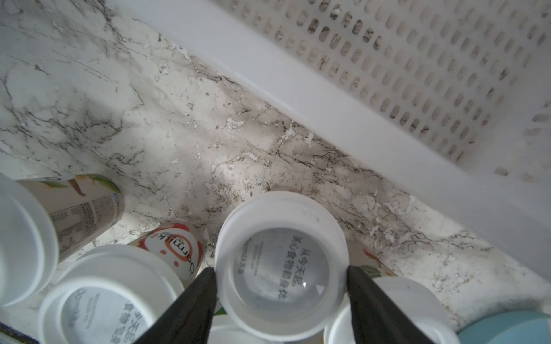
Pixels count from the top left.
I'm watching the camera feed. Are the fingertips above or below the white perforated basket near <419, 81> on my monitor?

below

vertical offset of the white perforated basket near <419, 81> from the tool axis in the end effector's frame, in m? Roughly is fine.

0.08 meters up

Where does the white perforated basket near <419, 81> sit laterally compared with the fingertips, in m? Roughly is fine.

0.11 meters to the right

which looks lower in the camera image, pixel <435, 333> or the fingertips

pixel <435, 333>

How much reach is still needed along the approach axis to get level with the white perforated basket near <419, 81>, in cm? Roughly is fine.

about 10 centimeters

